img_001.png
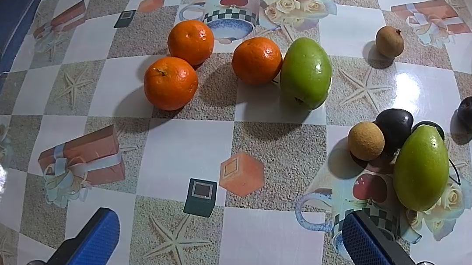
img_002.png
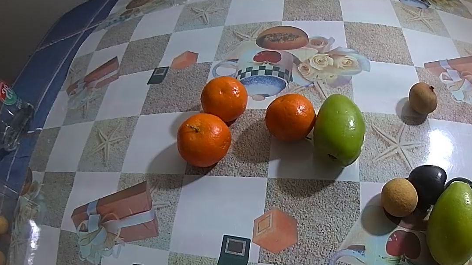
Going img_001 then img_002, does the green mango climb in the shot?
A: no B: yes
A: no
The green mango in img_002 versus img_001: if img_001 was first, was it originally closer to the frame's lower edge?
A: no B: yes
A: no
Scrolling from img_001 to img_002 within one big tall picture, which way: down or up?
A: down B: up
B: up
